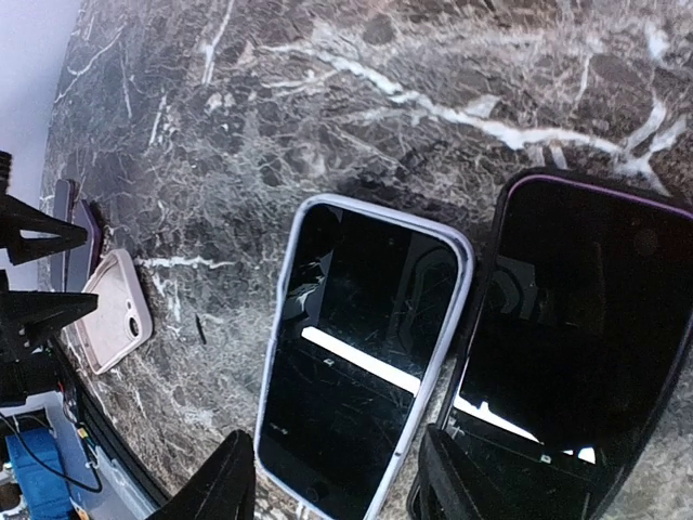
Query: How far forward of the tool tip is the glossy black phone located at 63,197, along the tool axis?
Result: Something like 11.7 inches.
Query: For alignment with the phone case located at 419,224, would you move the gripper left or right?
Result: Should be right.
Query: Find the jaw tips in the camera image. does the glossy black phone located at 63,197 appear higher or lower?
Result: In the camera image, the glossy black phone located at 63,197 appears higher than the jaw tips.
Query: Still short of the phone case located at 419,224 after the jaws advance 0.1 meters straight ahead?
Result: no
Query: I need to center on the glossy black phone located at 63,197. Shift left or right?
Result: Confirmed: left.
